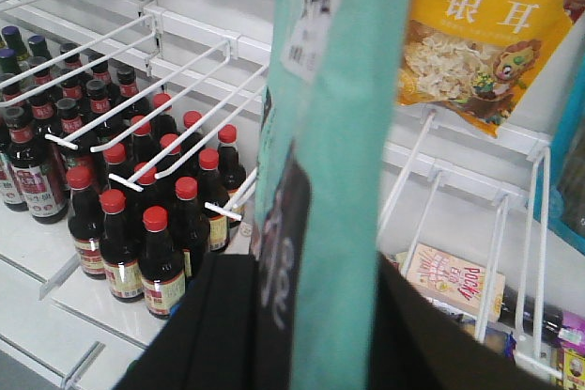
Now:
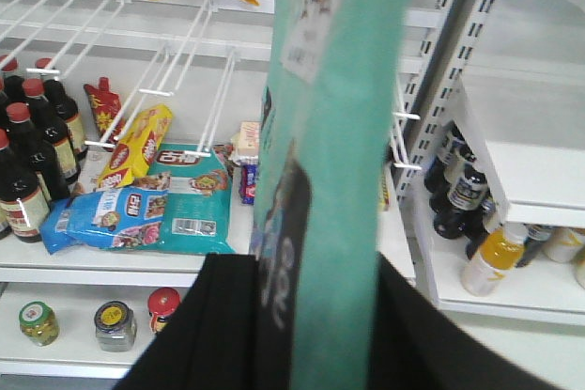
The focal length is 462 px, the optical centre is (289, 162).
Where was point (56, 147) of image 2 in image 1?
[212, 221]
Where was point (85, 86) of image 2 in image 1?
hidden
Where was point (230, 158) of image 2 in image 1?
hidden
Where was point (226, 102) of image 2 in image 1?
[407, 217]
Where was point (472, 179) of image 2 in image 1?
out of view
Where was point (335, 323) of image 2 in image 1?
moved
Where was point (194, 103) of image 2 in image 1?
hidden
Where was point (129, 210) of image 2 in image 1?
hidden
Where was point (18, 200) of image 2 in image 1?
[158, 282]
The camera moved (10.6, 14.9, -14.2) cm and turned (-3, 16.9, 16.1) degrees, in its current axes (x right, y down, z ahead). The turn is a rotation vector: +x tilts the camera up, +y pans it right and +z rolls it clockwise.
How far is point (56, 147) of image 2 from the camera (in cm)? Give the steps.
In image 1: (212, 221)
Lens distortion: small
With the camera's turn undone = (212, 221) rotated by (3, -16.9, -16.1) degrees = (82, 242)
Disparity in y = 242 - 147 = 95 px
Pixels from centre = 242 - 162 = 80 px
Depth = (focal length · move down - pixels from centre · move ahead) / disparity = (462 · 14.9 - 80 · (-14.2)) / 95 = (6883.8 - (-1136)) / 95 = 8019.8 / 95 = 84.4 cm
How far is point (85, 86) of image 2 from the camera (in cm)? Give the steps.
In image 1: hidden, so can't triangulate
Estimated depth ≈ 91.5 cm
